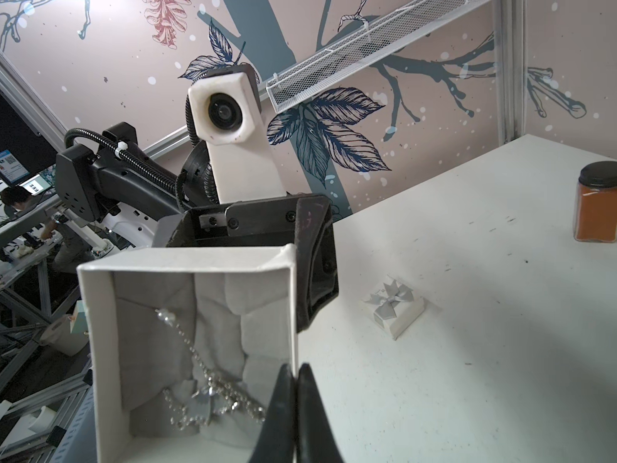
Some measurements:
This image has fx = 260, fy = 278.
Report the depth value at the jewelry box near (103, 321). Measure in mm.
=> 89
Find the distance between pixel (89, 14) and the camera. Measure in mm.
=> 500
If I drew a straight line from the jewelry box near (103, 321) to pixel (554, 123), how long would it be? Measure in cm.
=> 86.5
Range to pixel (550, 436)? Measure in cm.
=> 28.1
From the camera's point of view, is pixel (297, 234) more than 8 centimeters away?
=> Yep
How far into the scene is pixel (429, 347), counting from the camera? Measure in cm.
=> 39.4
